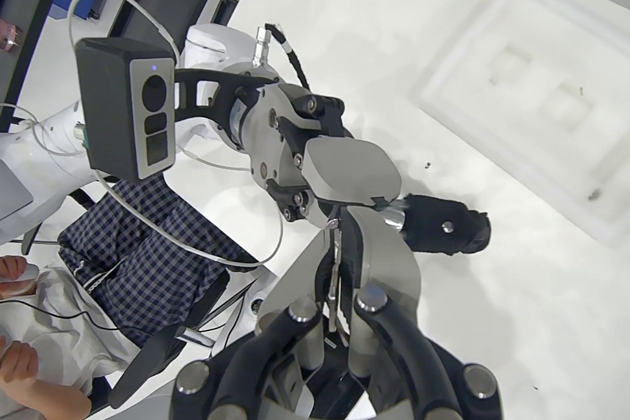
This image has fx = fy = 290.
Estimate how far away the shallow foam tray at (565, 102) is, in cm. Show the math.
Actual size ≈ 22.4 cm
Edge pixels: (515, 177), (622, 34)
Size in the image = √((622 − 515)² + (177 − 34)²) = 179 px
Distance = focal length × actual size ÷ size in the image = 290 × 22.4 ÷ 179 = 36.3 cm
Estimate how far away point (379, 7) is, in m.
0.447
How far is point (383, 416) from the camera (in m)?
0.062
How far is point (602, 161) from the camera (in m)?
0.343
